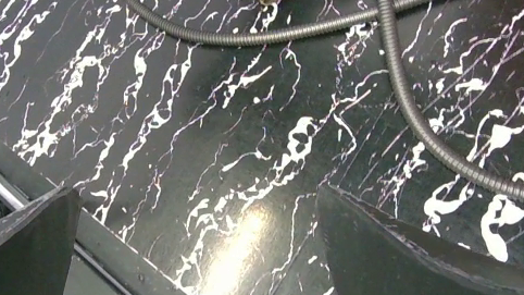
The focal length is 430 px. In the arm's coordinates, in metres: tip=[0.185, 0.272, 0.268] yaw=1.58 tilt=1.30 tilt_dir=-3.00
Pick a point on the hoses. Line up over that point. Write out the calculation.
Hoses: at (206, 37)
Going straight down, the gripper lands at: (324, 265)
Offset right in the picture: about -0.095 m
Offset up in the picture: about 0.246 m
Picture right, in the arm's axes = (cos(yaw), sin(yaw)) = (cos(1.58), sin(1.58)) = (-0.009, 1.000)
Picture up, in the arm's axes = (-sin(yaw), cos(yaw)) = (-1.000, -0.009)
Move = offset right * picture right + offset up * picture up = -0.095 * (-0.009, 1.000) + 0.246 * (-1.000, -0.009) = (-0.245, -0.097) m
Target = tip + move = (0.185, 0.272) + (-0.245, -0.097) = (-0.060, 0.175) m
Length of the move = sqrt((-0.245)^2 + (-0.097)^2) = 0.264 m
Lined up already (within 0.02 m)? 0.264 >= 0.02, so no
